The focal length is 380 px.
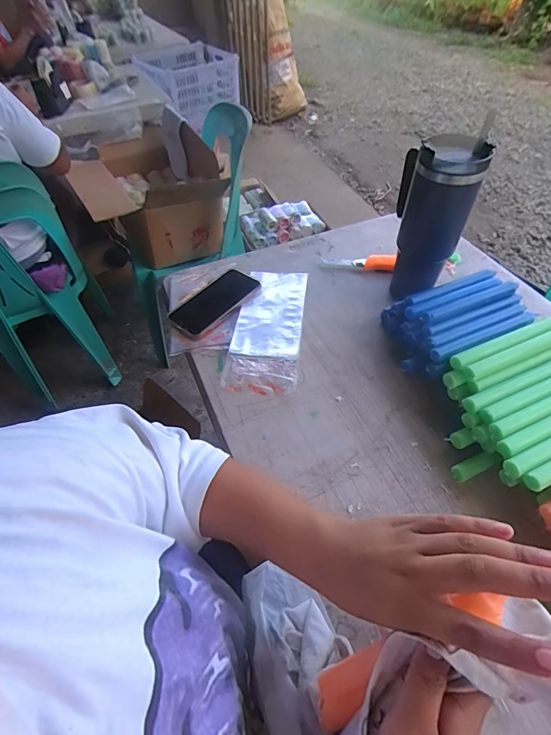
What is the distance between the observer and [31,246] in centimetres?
97.6

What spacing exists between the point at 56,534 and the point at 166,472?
0.448 ft

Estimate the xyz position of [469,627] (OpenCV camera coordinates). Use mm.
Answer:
(104, 140, 204)

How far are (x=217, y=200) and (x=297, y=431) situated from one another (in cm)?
88.9

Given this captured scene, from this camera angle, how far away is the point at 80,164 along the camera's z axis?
118.9 centimetres

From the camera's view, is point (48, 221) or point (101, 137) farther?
point (101, 137)

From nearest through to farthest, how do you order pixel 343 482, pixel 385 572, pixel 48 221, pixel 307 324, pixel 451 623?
pixel 451 623, pixel 385 572, pixel 343 482, pixel 307 324, pixel 48 221

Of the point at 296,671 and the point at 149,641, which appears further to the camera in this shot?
the point at 296,671

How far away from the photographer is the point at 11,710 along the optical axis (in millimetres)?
159

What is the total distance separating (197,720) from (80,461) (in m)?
0.179

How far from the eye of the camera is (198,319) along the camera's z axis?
607 mm

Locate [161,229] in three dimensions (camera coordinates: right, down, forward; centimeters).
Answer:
(-33.9, -41.0, 112.9)

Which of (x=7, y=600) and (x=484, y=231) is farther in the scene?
(x=484, y=231)

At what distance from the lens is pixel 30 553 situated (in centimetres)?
19.8

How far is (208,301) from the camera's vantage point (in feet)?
2.076

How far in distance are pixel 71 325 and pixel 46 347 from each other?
2.117 feet

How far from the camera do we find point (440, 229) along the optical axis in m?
0.550

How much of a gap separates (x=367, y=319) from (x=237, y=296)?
21.8 cm

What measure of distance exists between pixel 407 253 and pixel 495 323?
0.559ft

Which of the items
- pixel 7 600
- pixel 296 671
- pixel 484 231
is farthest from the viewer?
pixel 484 231

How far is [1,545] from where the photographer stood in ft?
0.622

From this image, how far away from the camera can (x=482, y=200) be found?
2.216 meters

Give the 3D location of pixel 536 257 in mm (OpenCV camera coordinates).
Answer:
(1295, -546, 1886)
